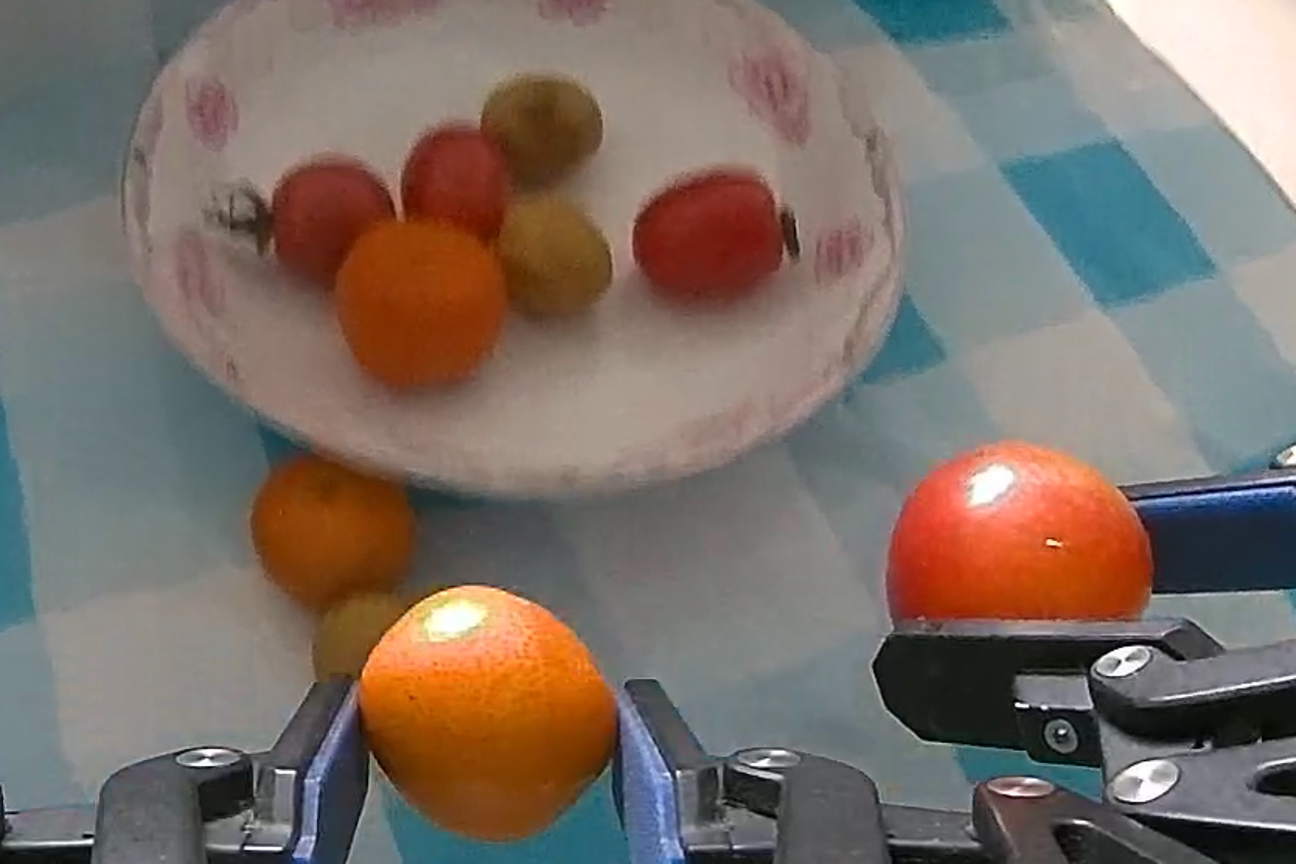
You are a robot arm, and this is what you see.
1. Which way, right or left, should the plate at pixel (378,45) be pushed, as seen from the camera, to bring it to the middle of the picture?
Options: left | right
right
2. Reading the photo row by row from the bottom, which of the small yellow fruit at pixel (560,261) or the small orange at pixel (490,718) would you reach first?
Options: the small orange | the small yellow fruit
the small orange
